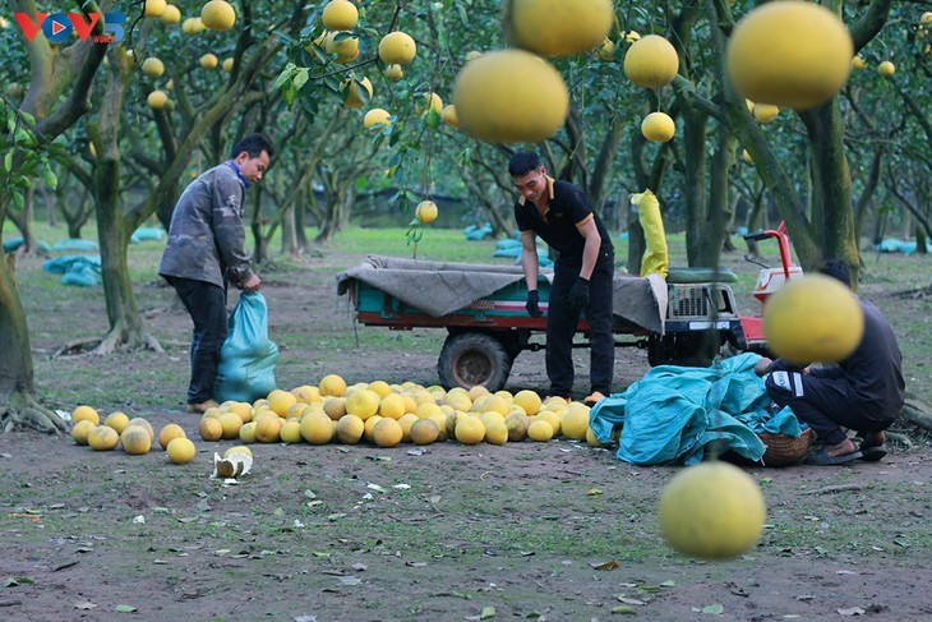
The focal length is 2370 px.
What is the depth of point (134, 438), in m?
13.52
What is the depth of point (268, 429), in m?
14.22
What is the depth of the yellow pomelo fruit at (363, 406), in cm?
1436.9
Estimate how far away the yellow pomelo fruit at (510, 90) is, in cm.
309.8
